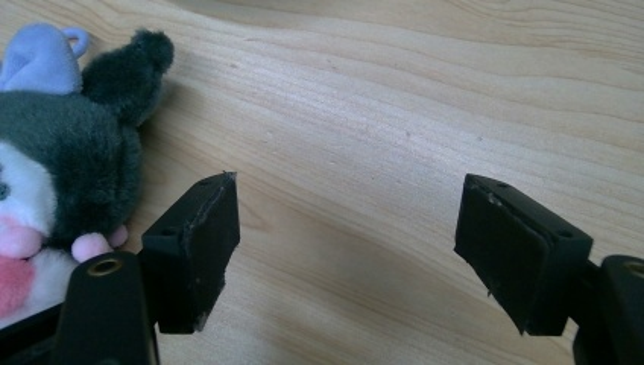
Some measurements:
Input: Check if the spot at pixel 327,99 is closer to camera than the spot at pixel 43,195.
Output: No.
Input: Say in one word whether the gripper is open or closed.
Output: Open
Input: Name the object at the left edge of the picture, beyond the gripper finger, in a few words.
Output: a plush toy
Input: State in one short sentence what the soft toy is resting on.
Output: The soft toy is on a light wooden surface.
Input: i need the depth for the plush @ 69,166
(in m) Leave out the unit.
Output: 0.099
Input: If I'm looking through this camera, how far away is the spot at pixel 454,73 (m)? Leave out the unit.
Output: 0.155
